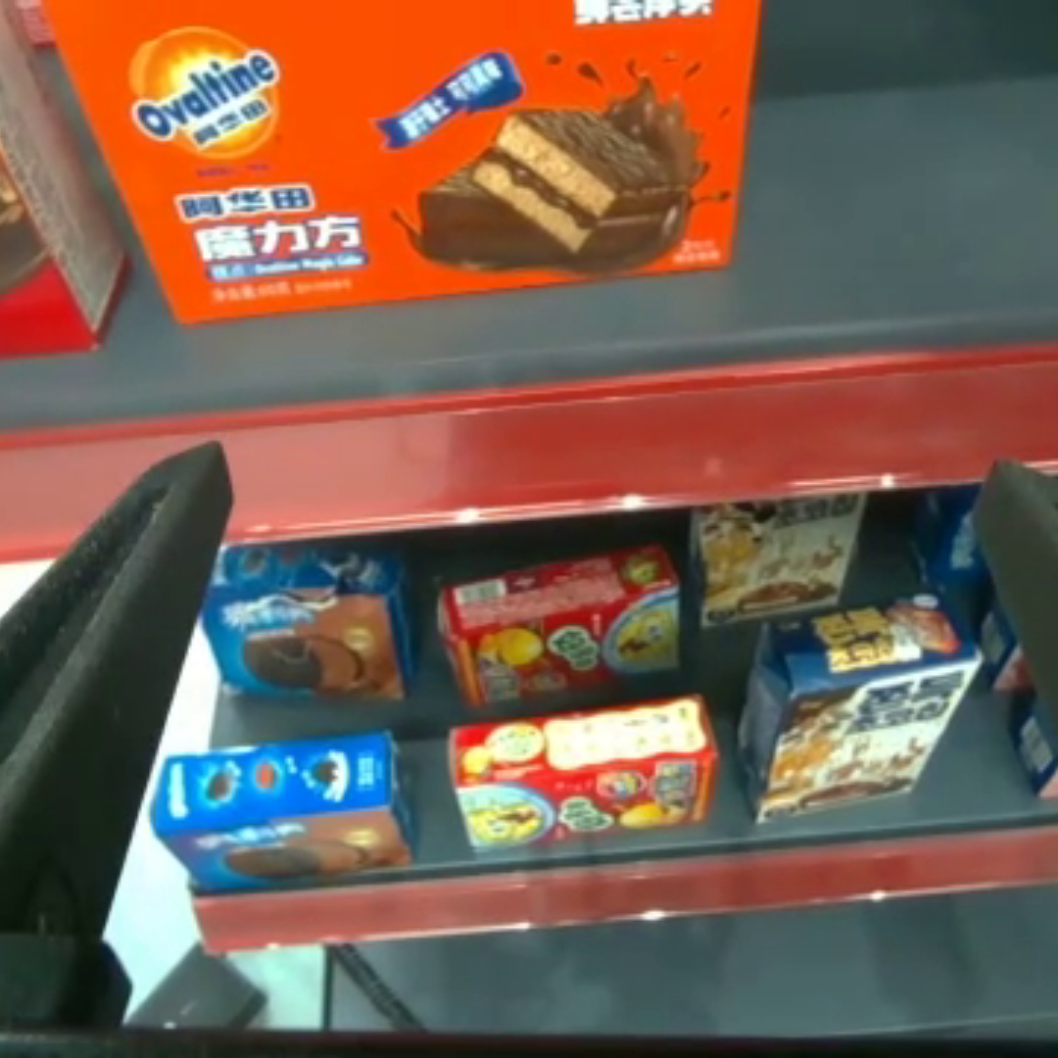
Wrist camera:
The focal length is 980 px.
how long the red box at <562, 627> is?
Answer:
14.2 centimeters
